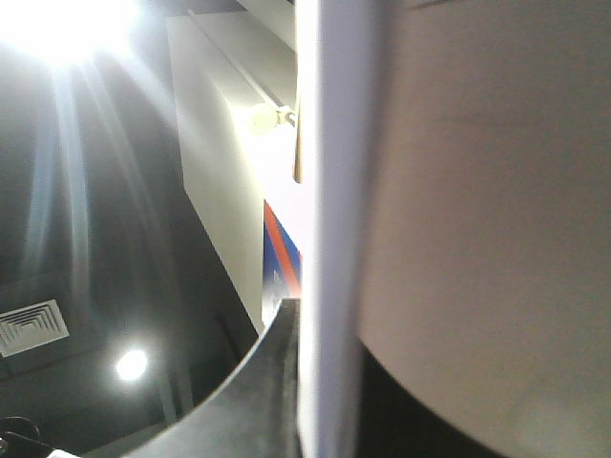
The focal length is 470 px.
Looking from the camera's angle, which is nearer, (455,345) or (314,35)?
(314,35)

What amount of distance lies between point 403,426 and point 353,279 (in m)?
0.029

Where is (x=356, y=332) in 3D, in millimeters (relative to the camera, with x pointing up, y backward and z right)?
(-26, -101, 11)

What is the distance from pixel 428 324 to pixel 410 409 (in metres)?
0.263

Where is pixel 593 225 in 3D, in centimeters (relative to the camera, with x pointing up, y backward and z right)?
(-0.7, -25.6, 15.4)

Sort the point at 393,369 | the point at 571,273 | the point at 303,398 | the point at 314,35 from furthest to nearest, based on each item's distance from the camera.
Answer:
1. the point at 571,273
2. the point at 393,369
3. the point at 303,398
4. the point at 314,35

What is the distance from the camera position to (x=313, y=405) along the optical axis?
7.6 centimetres

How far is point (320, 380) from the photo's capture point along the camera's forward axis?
8.1 centimetres

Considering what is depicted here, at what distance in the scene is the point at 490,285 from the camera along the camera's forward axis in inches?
10.37

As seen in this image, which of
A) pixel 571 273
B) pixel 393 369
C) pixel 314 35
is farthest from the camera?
pixel 571 273

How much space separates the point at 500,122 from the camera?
0.889 feet

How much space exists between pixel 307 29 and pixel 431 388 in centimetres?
30.6

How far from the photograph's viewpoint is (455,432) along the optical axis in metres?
0.065

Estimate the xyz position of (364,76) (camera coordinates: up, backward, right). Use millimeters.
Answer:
(19, -66, 8)

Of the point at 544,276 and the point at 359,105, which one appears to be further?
the point at 544,276

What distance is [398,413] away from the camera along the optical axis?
0.228 ft

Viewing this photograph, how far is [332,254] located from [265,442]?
26 mm

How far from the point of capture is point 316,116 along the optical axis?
2.20 inches

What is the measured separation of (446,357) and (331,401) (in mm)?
265

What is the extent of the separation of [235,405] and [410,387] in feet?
0.356

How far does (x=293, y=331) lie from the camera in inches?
3.81

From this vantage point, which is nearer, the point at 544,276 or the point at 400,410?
the point at 400,410

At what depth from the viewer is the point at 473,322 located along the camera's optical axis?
28.0 cm
